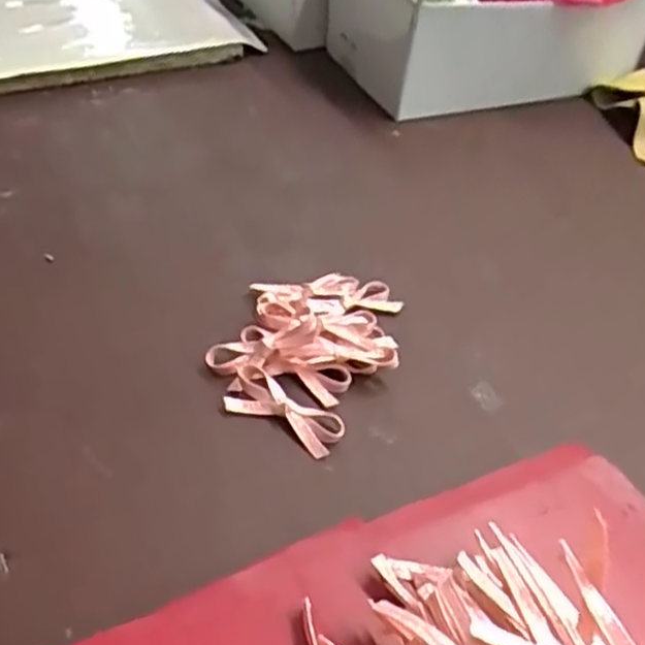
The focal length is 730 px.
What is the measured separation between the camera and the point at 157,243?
1.614 feet

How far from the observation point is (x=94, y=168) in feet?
1.78

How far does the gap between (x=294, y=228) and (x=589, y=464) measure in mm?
267

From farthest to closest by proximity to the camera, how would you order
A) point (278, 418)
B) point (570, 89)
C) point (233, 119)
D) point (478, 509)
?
point (570, 89) → point (233, 119) → point (278, 418) → point (478, 509)

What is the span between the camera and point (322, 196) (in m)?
0.56

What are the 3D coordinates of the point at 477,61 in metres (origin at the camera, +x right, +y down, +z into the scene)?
(0.121, -0.201, 0.636)

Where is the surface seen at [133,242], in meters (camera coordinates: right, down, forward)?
(-0.126, -0.051, 0.493)

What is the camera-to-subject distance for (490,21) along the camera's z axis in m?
0.62

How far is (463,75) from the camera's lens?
0.64 m

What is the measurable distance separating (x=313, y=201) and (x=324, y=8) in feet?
0.90

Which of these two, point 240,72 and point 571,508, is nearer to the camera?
point 571,508

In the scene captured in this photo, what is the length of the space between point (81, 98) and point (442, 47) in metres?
0.31

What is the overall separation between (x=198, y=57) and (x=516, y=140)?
298 mm

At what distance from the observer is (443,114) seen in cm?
66.3

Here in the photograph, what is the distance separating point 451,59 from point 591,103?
15.7cm

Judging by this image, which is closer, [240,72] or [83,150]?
[83,150]

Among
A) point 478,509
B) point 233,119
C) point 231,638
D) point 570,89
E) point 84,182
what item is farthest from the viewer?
point 570,89

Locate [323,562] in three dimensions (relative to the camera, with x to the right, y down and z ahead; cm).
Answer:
(0.0, 10.2, 29.4)

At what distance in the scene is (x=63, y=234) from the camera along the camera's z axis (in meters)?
0.49

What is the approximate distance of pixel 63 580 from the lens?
330mm

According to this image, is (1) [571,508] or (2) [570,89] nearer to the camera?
(1) [571,508]

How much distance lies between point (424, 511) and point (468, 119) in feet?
1.43

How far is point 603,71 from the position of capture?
699mm
